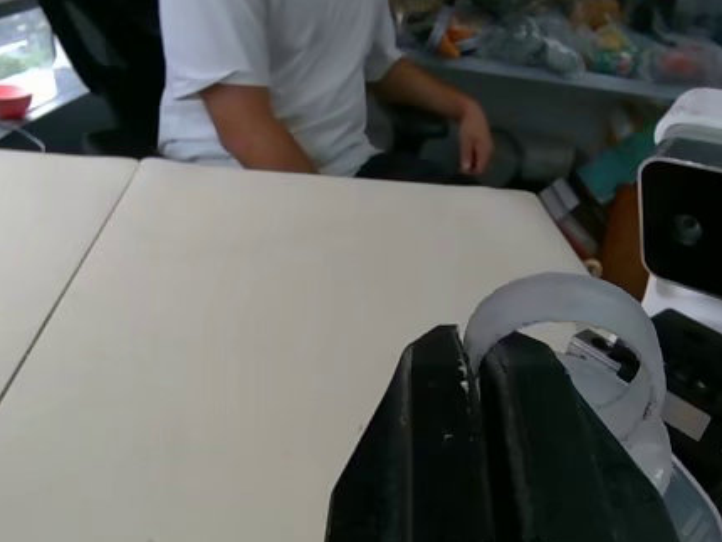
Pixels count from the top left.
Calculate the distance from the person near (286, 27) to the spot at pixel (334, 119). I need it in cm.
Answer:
13.7 cm
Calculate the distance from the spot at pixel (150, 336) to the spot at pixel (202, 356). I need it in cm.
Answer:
3.6 cm
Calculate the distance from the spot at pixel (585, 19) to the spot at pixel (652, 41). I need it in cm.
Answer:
15.4 cm
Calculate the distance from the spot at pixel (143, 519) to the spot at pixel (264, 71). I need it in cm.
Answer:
68.7 cm
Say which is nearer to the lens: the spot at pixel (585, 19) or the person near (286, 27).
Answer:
the person near (286, 27)
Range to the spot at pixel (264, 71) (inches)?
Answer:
34.0 in
